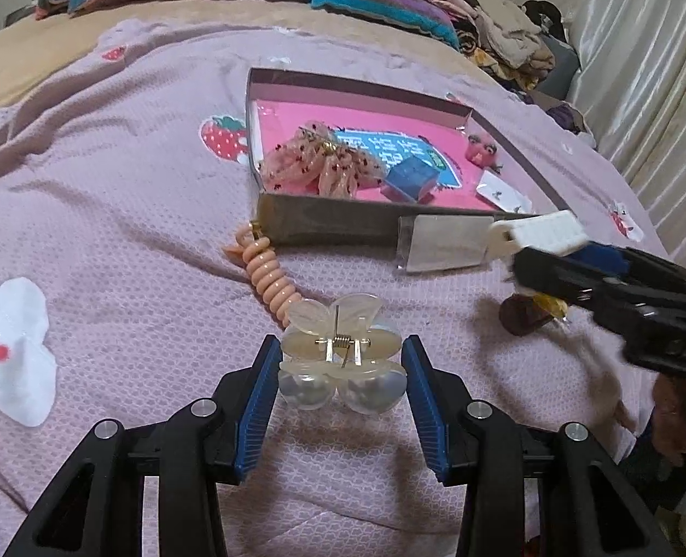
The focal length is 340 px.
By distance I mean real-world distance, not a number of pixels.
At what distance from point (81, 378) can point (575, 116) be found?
2029 millimetres

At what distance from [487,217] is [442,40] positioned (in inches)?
49.63

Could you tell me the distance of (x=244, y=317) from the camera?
17.2 cm

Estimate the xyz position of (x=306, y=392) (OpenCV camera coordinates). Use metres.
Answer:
(-0.011, 0.035, 0.099)

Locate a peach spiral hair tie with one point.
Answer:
(266, 279)

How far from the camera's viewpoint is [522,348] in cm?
20.9

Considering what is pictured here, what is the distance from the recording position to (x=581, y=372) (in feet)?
0.684

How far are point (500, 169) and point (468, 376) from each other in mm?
293

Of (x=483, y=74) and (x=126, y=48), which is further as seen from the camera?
(x=483, y=74)

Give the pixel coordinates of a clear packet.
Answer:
(442,243)

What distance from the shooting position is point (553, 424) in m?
0.175

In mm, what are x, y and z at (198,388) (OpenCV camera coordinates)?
(-67, 52, 142)

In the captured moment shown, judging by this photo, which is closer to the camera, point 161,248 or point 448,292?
point 161,248

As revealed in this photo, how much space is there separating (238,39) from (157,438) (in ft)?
1.920

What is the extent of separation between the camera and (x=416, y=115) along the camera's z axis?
393 millimetres

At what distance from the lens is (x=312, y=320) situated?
4.53 inches

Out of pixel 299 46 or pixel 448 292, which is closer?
pixel 448 292

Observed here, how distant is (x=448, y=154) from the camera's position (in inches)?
13.85

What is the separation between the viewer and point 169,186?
0.691ft
